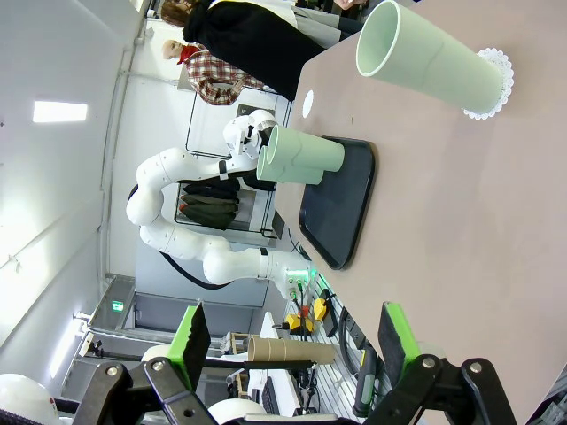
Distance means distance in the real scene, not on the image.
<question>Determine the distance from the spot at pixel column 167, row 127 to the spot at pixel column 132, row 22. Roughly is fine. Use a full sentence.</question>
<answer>Taking depth into account, the spot at pixel column 167, row 127 and the spot at pixel column 132, row 22 are 1.6 m apart.</answer>
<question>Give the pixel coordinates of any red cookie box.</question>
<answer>I can't spot any red cookie box.</answer>
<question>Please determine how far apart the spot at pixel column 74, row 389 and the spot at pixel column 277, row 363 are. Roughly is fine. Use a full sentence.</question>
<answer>The Euclidean distance from the spot at pixel column 74, row 389 to the spot at pixel column 277, row 363 measures 3.1 m.</answer>
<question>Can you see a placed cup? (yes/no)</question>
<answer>Yes</answer>
